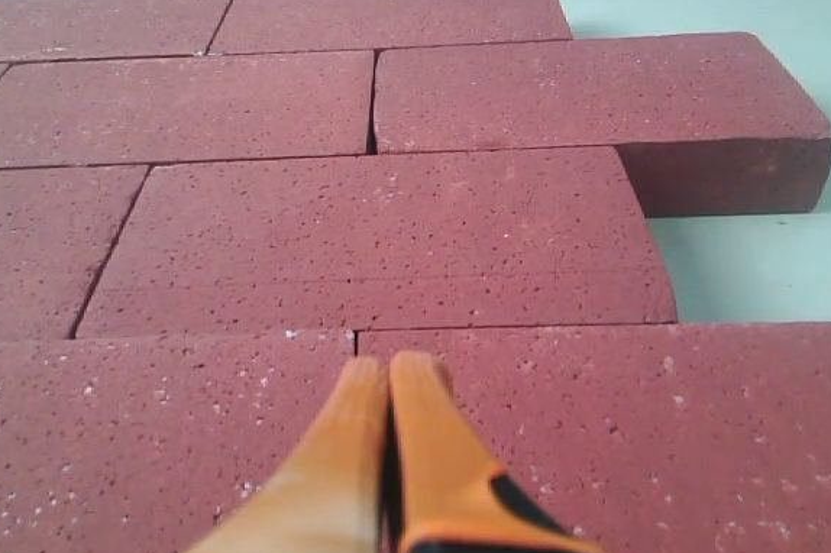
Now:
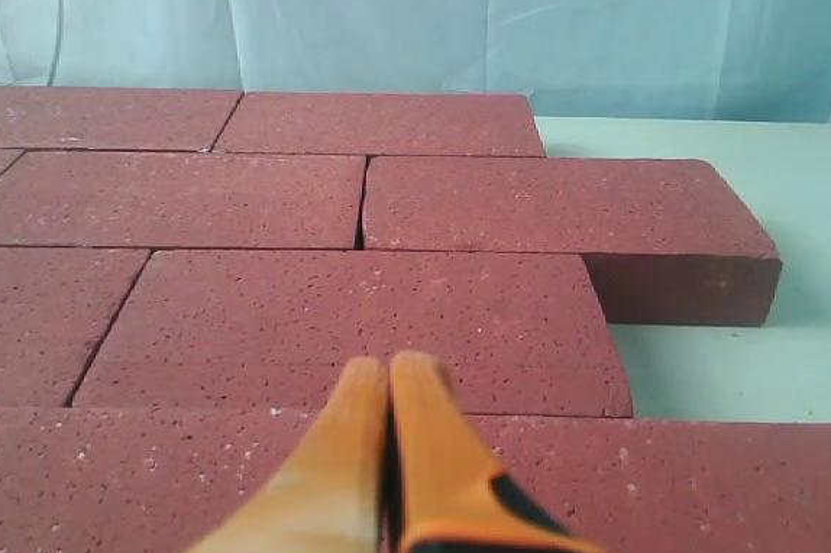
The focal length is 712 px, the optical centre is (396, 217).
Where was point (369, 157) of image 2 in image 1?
[378, 51]
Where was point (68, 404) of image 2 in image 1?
[72, 336]
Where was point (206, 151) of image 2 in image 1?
[201, 54]
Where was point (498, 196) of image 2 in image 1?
[521, 86]
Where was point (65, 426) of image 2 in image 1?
[70, 359]
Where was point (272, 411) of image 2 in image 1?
[288, 334]
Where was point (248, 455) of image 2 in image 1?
[264, 382]
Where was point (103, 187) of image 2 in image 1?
[95, 100]
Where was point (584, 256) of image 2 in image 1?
[618, 148]
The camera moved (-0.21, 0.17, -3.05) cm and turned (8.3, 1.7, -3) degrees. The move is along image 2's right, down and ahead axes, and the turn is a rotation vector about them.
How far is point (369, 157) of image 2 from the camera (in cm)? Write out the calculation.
Same point in image 1: (378, 51)
Lens distortion: small
Corrected for the turn = (378, 51) rotated by (-8.3, -1.7, 3) degrees = (363, 156)
Disparity in x = 363 − 369 = -6 px, too small to triangulate
Depth ≈ 50.4 cm
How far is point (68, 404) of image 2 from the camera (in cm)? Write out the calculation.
Same point in image 1: (72, 336)
Lens distortion: small
Corrected for the turn = (72, 336) rotated by (-8.3, -1.7, 3) degrees = (26, 429)
Disparity in x = 26 − 68 = -42 px
Pixels from centre = 26 − 396 = -370 px
Depth = (focal length × move right − pixels from centre × move ahead) / disparity = (712 × (-0.21) − (-370) × (-3.05)) / (-42) = (-149.52 − 1128.5) / (-42) = -1278.02 / (-42) = 30.4 cm
